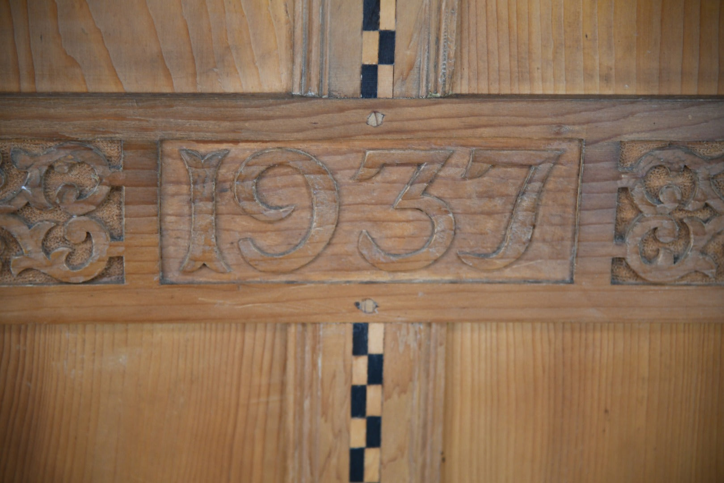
The numeral 3 carved at (410, 202) is roughly 5cm across.
In camera coordinates, the numeral 1 carved at (204, 211) has a depth of 36cm.
The longest side of the numeral 7 carved at (521, 205) is approximately 7cm.
From the viewpoint of this photo, the numeral 3 carved at (410, 202) is 36cm away.
The distance from the camera to the numeral 7 carved at (521, 205) is 37cm.
